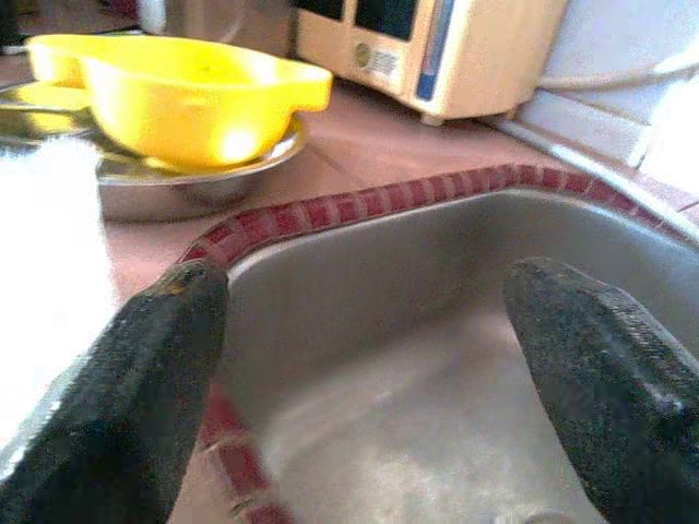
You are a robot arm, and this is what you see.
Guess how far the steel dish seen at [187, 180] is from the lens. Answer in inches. 7.5
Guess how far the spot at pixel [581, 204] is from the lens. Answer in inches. 13.0
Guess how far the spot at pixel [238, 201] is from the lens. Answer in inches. 9.0
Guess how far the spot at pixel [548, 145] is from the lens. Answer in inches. 14.6
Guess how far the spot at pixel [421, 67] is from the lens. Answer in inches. 13.4
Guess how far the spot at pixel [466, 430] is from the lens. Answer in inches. 12.9
